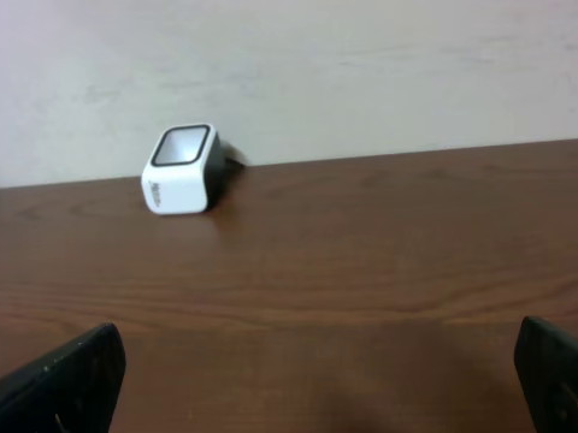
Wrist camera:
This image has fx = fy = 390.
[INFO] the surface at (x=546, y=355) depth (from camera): 8.0 cm
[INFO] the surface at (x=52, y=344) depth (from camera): 35.9 cm
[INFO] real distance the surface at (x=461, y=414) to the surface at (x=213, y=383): 17.2 cm
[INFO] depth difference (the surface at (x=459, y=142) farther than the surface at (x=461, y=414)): 32.2 cm
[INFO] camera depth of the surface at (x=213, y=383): 29.2 cm
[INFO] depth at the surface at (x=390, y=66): 52.0 cm
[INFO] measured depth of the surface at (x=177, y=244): 46.6 cm
